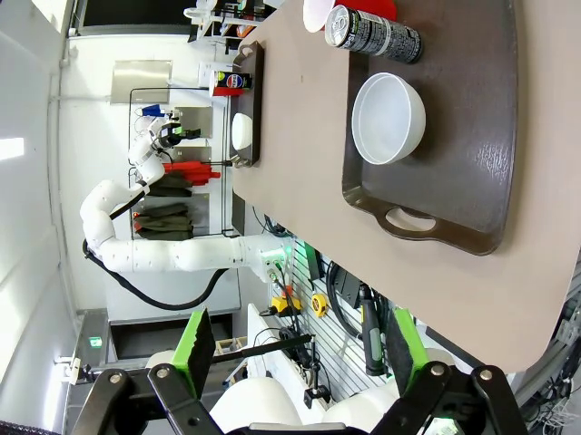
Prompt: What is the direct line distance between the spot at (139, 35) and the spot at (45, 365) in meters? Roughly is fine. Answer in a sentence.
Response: The spot at (45, 365) lies at a distance from the spot at (139, 35) of about 4.1 m.

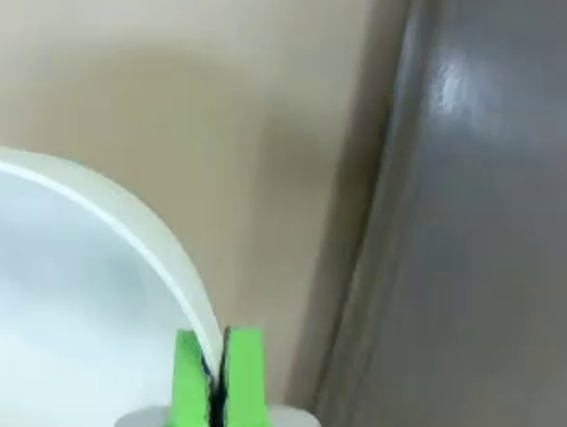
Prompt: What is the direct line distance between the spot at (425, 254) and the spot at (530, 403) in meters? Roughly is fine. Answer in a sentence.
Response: The spot at (530, 403) lies at a distance from the spot at (425, 254) of about 0.1 m.

